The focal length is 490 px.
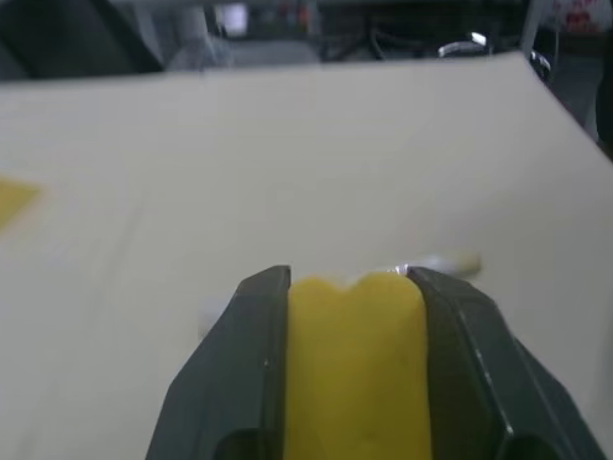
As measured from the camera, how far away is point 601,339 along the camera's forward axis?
0.850ft

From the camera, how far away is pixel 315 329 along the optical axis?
85 millimetres

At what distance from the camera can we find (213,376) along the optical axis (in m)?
0.06

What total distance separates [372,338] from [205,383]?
0.106 ft

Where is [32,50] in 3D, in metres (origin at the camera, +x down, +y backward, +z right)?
(-0.319, -0.879, -0.485)

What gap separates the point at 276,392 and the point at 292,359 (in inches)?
0.81

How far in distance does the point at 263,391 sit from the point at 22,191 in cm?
47.1

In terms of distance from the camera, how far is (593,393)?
9.15 inches

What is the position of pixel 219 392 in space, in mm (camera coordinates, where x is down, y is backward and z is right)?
(21, -61, -11)

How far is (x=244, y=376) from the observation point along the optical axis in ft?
0.20

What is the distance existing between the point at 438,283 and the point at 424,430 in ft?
0.08

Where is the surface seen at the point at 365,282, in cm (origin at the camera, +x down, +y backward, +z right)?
(1.0, -9.4, 1.1)

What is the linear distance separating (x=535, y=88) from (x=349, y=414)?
0.57 meters

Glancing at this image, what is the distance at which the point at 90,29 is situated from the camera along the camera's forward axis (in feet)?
3.12

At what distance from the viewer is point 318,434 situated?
0.08 meters

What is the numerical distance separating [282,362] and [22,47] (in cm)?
100.5

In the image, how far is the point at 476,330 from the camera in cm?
6.9

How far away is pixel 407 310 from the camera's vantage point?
0.09 metres
